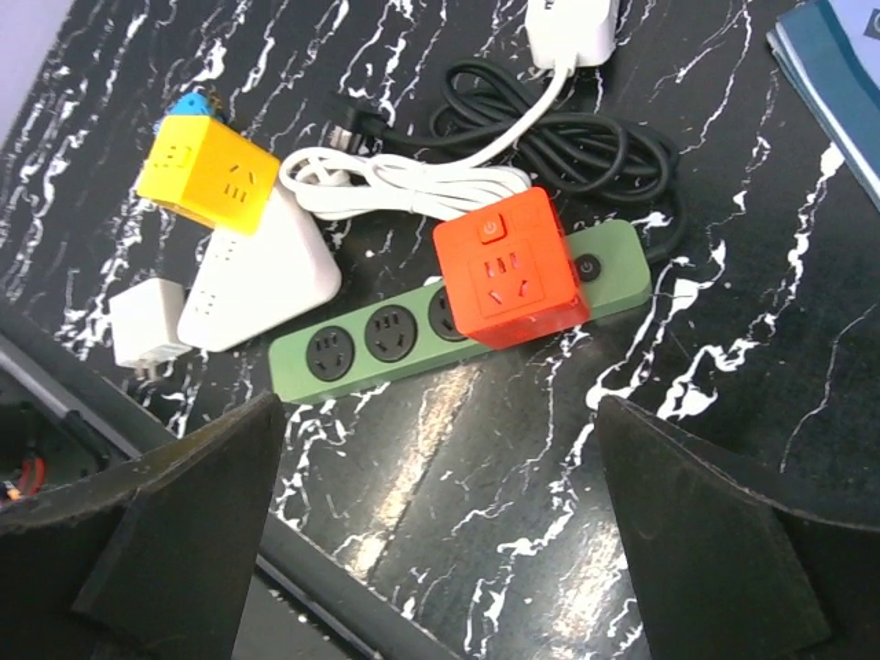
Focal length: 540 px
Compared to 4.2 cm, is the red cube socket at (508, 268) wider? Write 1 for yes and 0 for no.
1
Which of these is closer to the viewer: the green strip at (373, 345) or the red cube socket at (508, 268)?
The red cube socket, I think.
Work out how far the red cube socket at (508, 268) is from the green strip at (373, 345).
Roughly 12.0 cm.
